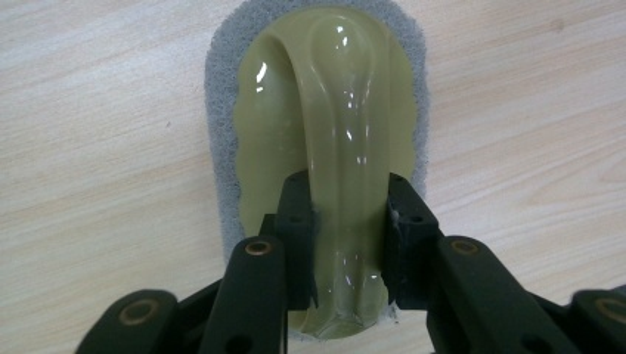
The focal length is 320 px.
[INFO] the spot at (112, 252) compared to the spot at (296, 278), nearer: the spot at (296, 278)
[INFO] nearest to cam (the spot at (480, 207)|the spot at (169, 62)): the spot at (169, 62)
[INFO] straight-line distance the spot at (480, 207) to the spot at (473, 81): 0.061 m
[INFO] depth at the spot at (81, 297): 0.146 m
[INFO] 3D distance between the spot at (551, 108) and the spot at (112, 252): 0.213 m
[INFO] sensor-to-spot at (473, 81) distance: 0.143 m
